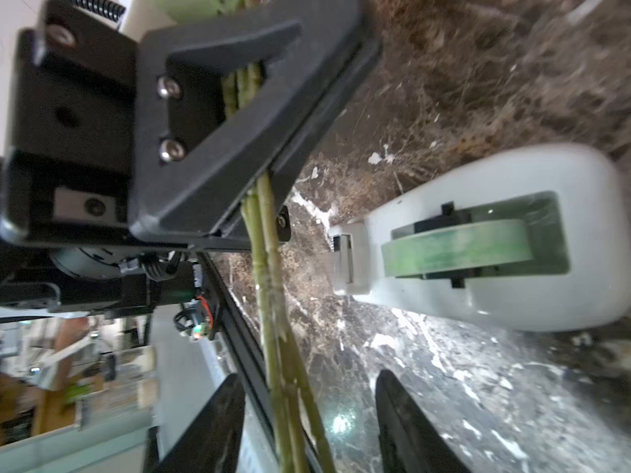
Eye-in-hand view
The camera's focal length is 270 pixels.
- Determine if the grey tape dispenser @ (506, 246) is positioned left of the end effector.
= no
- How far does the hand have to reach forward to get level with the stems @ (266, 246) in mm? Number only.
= 8
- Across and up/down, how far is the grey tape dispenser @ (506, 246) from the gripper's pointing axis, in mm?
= right by 57, up by 51
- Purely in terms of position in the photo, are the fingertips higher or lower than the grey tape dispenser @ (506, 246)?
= lower
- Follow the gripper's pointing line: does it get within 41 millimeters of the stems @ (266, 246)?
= no
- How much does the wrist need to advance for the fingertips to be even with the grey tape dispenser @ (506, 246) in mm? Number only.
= 6
